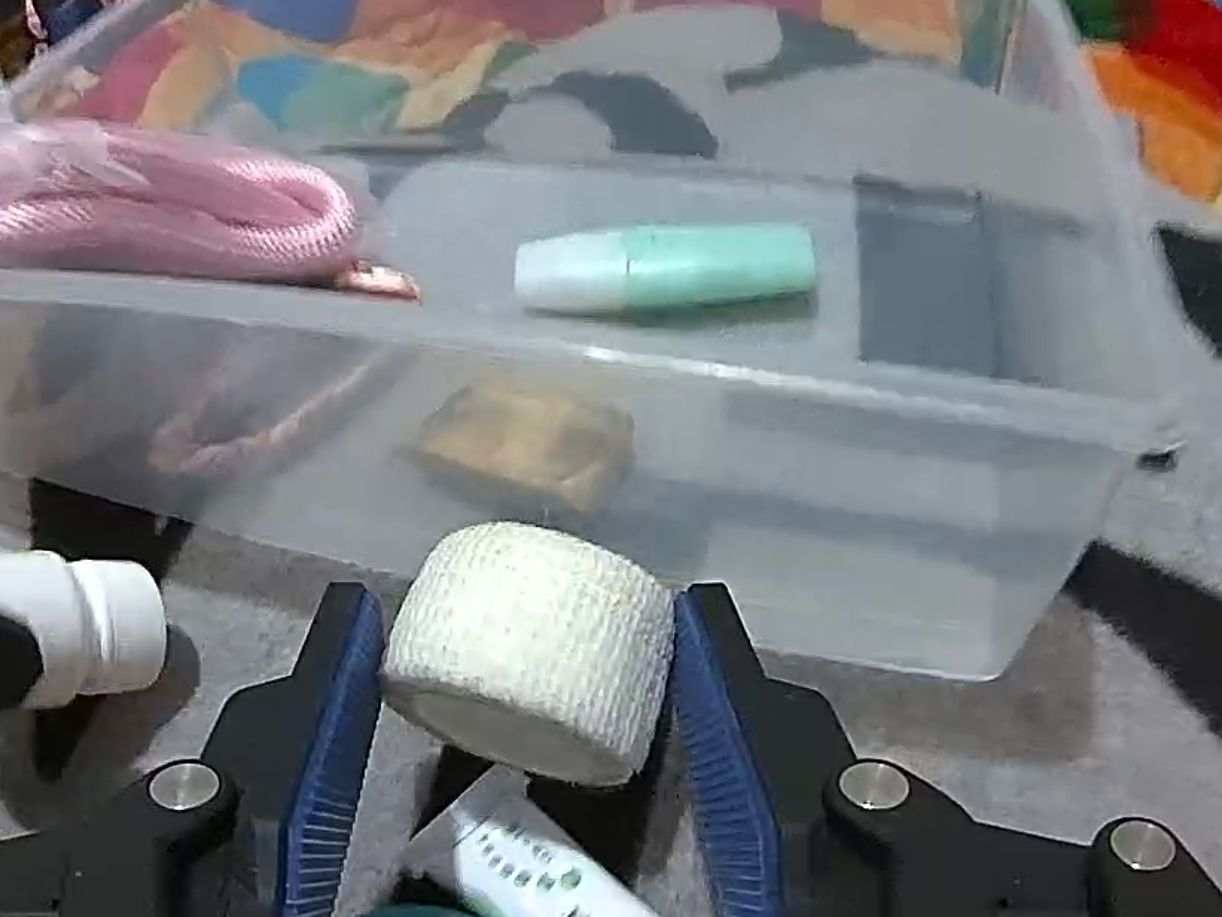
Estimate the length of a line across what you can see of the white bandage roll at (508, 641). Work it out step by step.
True size ≈ 3.5 cm
Edges: (402, 606), (662, 692)
Size in pixels = √((662 − 402)² + (692 − 606)²) = 274 px
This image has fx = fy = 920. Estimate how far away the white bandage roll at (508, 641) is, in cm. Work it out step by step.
Depth = focal length × true size ÷ size in pixels = 920 × 3.5 ÷ 274 = 11.8 cm
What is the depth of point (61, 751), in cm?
16.0
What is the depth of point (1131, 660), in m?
0.136
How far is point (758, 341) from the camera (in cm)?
20.9
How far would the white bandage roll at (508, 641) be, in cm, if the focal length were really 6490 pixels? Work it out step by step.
Depth = focal length × true size ÷ size in pixels = 6490 × 3.5 ÷ 274 = 82.9 cm
